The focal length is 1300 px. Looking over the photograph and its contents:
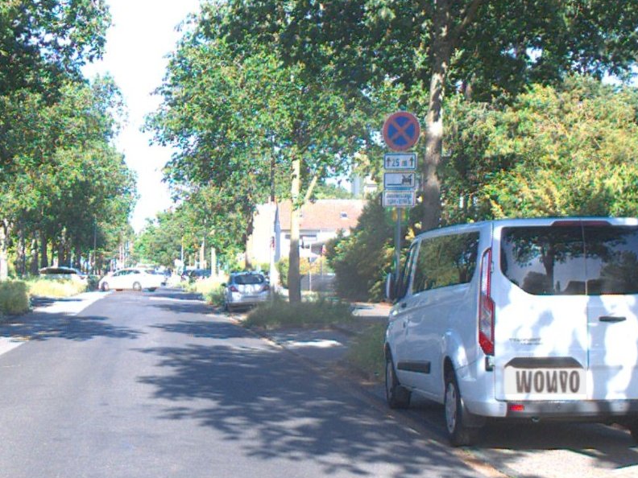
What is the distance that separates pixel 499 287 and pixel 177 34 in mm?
26577

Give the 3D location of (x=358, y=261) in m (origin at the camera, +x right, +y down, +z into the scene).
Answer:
(1.74, 0.96, 58.79)

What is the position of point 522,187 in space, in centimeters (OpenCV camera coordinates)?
(574, -139, 3804)

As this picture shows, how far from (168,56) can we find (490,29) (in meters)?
19.6

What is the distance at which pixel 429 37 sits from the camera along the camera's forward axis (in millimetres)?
22292

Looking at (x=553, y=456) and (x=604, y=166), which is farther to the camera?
(x=604, y=166)

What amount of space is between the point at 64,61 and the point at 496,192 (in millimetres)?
15671

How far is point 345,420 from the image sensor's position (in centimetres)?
1408

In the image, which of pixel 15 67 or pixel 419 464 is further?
pixel 15 67

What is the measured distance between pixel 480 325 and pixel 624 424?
1859mm

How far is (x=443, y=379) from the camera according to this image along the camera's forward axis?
42.3 feet

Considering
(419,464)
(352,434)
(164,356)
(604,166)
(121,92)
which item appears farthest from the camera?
(121,92)

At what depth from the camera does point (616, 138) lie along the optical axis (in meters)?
34.4

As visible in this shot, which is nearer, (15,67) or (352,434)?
(352,434)

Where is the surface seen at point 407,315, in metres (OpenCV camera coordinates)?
(0.97, 0.81, 14.56)

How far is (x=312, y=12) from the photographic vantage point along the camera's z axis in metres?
21.2

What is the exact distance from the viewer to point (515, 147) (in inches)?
1509

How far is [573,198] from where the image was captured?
32.8m

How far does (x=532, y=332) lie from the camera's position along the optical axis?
11.4m

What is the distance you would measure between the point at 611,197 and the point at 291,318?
9.15 metres

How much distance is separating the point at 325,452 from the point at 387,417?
367cm

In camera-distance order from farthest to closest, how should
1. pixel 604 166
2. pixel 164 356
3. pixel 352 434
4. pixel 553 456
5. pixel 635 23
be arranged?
1. pixel 604 166
2. pixel 164 356
3. pixel 635 23
4. pixel 352 434
5. pixel 553 456

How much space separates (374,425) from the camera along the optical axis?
13.8 metres
